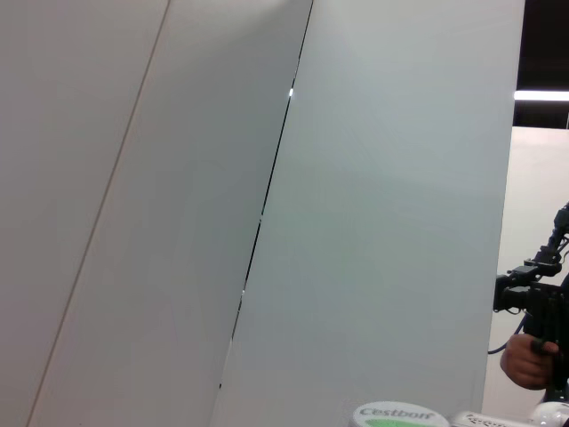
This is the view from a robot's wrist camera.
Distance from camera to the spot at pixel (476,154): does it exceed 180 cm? no
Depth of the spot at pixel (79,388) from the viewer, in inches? 22.0 in
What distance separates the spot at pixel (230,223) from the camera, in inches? 32.8 in
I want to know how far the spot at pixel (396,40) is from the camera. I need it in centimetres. 98.2 cm
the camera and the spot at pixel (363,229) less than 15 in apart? no
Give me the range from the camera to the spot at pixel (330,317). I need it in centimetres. 86.7 cm
